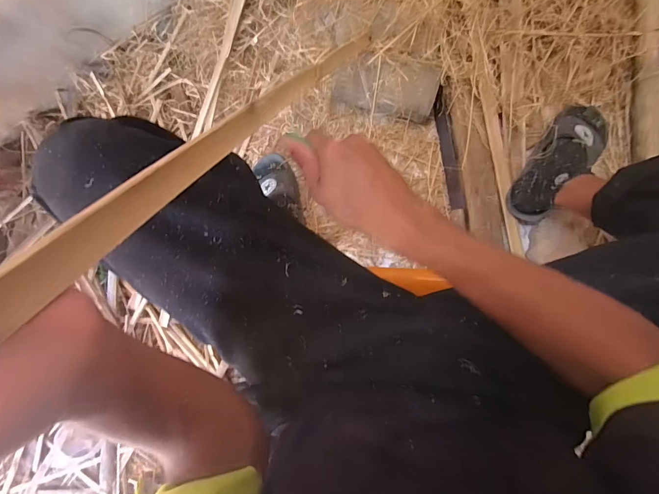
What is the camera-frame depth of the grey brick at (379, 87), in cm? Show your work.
Edge pixels: (334, 77), (436, 98)
True size across the view ≈ 21.1 cm
Apparent size = √((436 − 334)² + (98 − 77)²) = 104 px
Focal length ≈ 360 px
Depth = focal length × true size / apparent size = 360 × 21.1 / 104 = 73.0 cm
